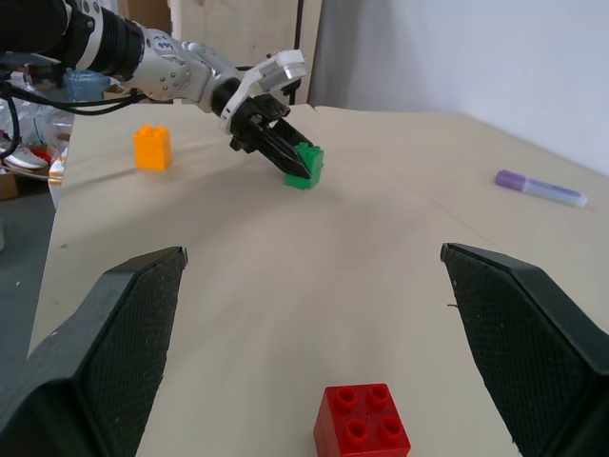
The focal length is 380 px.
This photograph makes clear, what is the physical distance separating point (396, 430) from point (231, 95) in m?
0.350

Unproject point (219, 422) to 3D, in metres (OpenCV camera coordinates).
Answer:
(-0.040, 0.098, 0.186)

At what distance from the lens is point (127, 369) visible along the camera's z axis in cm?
6.6

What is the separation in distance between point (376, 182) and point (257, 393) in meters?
0.321

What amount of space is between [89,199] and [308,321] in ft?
0.780

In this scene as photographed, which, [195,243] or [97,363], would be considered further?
[195,243]

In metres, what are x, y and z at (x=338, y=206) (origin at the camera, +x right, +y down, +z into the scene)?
(0.041, -0.022, 0.397)

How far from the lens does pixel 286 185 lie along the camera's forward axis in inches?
16.59

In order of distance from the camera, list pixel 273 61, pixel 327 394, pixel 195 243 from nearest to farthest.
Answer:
pixel 327 394, pixel 195 243, pixel 273 61

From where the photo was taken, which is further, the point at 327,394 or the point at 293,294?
the point at 293,294

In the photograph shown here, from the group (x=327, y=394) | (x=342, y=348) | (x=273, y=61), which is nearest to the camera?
(x=327, y=394)

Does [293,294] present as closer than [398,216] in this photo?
Yes

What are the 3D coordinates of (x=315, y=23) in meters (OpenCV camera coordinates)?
(0.046, -0.591, 1.087)

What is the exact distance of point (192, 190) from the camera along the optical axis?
1.258ft

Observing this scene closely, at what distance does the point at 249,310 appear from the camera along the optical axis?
0.254m

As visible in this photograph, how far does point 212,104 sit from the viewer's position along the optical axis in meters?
0.416

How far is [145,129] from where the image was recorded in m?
0.398

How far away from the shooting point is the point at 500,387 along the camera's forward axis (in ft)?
0.250

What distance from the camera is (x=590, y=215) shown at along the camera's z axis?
1.515ft

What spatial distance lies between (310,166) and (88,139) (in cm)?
27.6

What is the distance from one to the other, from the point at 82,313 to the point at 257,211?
303 mm

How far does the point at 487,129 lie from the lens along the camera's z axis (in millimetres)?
781

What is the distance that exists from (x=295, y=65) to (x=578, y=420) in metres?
0.383
